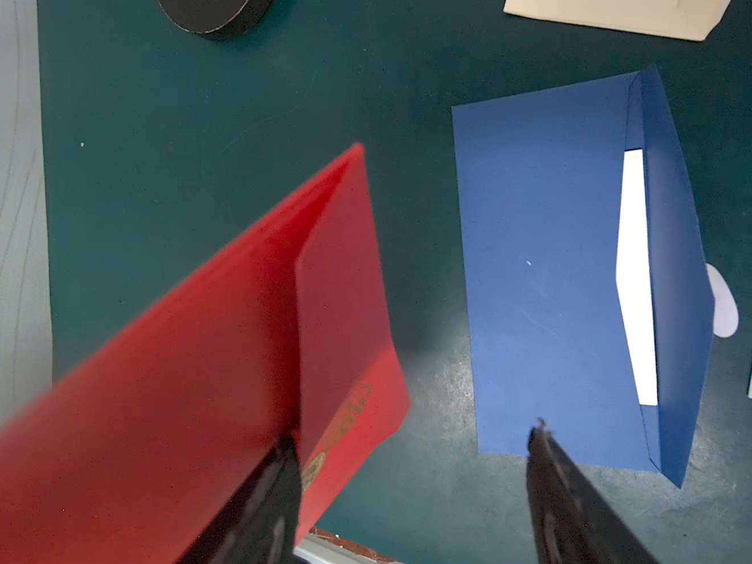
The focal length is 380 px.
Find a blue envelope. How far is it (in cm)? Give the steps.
Position in the image: (539, 146)
Edge pixels: (573, 85), (603, 465)
Size in pixels = √((603 - 573)² + (465 - 85)²) = 381 px
Physical size ≈ 21.7 cm
Distance = focal length · physical size / size in pixels = 380 · 21.7 / 381 = 21.6 cm
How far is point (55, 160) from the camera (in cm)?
40.8
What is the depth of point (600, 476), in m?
0.238
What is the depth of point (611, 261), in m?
0.226
